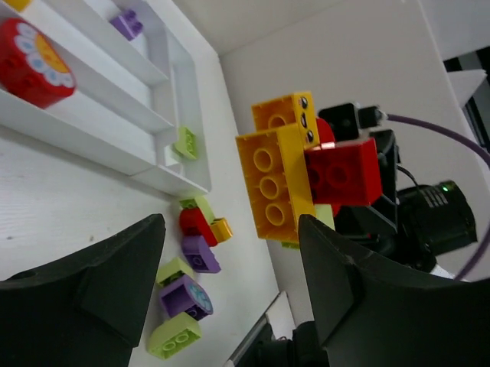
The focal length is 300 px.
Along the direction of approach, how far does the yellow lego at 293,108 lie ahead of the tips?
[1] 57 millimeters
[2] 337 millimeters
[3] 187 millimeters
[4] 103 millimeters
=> [1] 57 millimeters
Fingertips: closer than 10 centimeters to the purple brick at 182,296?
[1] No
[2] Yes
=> [1] No
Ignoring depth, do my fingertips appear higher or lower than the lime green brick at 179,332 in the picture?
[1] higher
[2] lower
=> [1] higher
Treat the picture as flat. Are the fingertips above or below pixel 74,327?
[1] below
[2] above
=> [2] above
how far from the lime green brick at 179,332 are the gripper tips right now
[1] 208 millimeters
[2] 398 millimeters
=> [1] 208 millimeters
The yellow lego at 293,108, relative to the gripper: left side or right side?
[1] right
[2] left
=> [1] right
